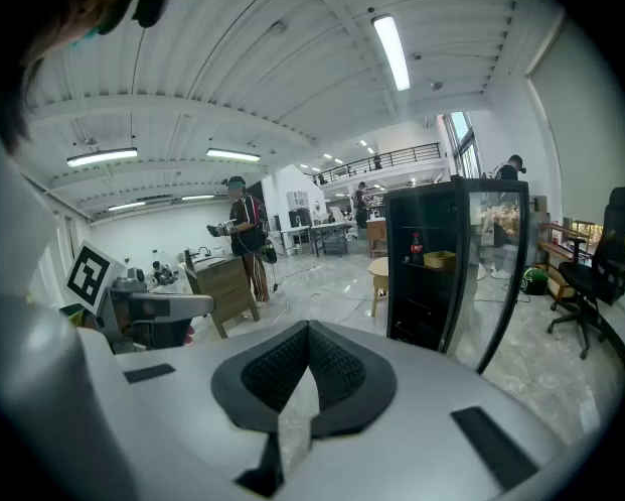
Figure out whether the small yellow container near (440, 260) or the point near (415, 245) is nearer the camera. The small yellow container.
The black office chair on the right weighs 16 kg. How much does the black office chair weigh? 16 kg
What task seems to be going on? Possibly reaching into the open cabinet
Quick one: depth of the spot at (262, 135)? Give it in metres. Approx. 2.53 m.
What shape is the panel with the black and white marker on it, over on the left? It is square.
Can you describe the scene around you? I'm in a bright, white indoor workspace with a shiny floor, ceiling lights and a railed upper level at the back. A dark cabinet with its glass door open stands to the right, near a black office chair, and a wooden cabinet is to the left. A few people are standing around the room, and my gripper is at the bottom of the view.
